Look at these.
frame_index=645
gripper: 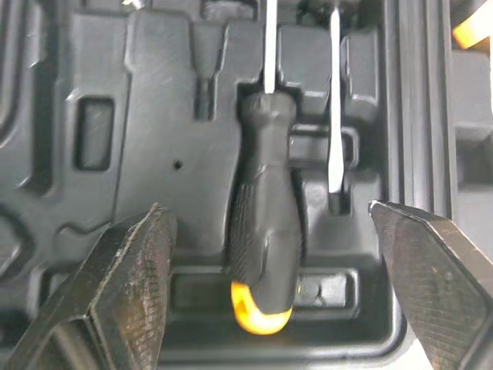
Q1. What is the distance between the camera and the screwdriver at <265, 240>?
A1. 97 millimetres

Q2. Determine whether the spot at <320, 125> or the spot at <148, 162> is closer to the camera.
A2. The spot at <148, 162>

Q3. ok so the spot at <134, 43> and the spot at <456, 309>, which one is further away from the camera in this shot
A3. The spot at <134, 43>

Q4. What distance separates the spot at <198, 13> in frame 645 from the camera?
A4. 128 millimetres

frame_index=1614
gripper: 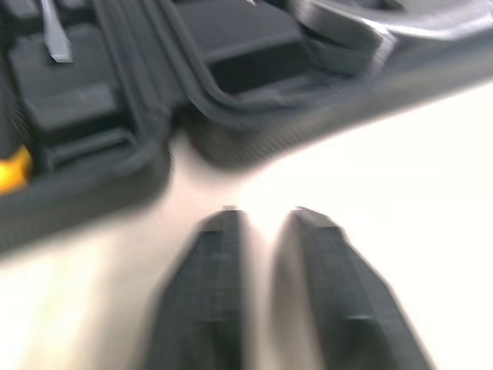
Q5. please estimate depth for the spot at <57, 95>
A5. 101 millimetres

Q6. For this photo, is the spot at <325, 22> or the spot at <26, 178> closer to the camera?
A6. The spot at <26, 178>

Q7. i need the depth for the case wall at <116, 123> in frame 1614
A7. 99 millimetres

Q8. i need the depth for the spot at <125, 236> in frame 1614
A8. 103 millimetres

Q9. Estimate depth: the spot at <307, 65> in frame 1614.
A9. 119 millimetres

